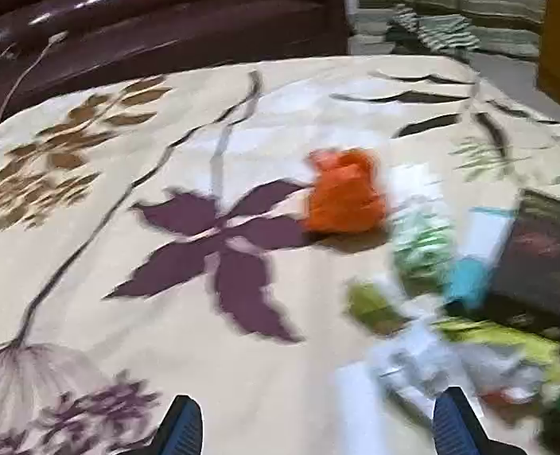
Prompt: please estimate depth for point (128, 293)
[A] 23.5 centimeters [B] 38.0 centimeters
Response: A

Prompt: Estimate how far from the lens point (492, 132) is.
[A] 121.6 centimeters [B] 33.4 centimeters [C] 17.5 centimeters [D] 63.7 centimeters
Response: B

Prompt: nearer the camera? point (365, 300) or point (369, 216)
[A] point (369, 216) [B] point (365, 300)
Response: B

